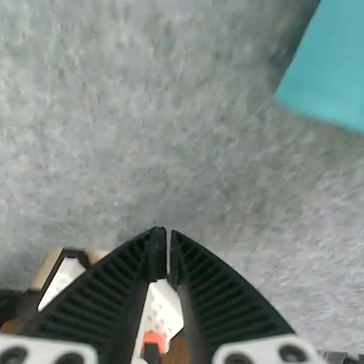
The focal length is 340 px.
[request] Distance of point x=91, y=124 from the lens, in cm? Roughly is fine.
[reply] Looks like 19 centimeters.
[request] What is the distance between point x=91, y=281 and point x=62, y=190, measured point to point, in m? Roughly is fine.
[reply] Close to 0.13 meters.
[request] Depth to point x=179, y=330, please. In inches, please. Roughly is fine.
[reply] Approximately 10 inches.
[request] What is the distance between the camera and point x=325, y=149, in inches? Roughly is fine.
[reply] 7 inches or so.
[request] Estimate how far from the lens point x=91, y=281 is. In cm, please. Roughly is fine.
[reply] Around 10 centimeters.
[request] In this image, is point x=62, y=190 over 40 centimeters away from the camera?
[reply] no
